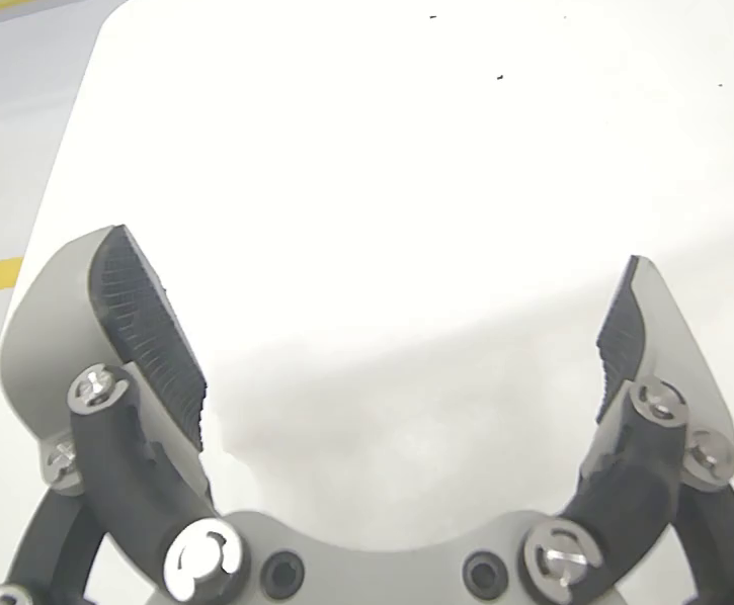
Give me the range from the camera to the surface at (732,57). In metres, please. 0.243 m
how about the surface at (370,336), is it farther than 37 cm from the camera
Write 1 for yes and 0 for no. 0
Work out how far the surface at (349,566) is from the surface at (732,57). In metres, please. 0.324 m
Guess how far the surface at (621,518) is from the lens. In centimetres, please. 7.0 cm
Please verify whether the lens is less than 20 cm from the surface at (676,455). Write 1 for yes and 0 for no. 1
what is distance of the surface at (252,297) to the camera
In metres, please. 0.225 m
